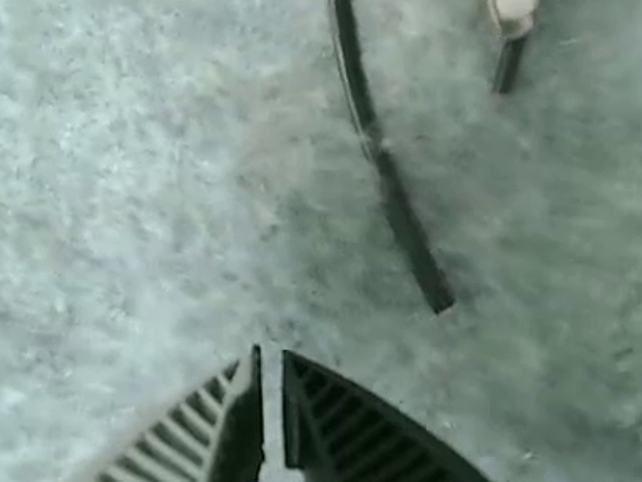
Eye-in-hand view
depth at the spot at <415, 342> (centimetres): 14.5
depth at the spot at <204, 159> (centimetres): 15.0
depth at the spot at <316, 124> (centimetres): 14.7
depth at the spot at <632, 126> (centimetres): 14.0
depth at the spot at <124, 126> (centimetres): 15.3
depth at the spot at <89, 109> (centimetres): 15.4
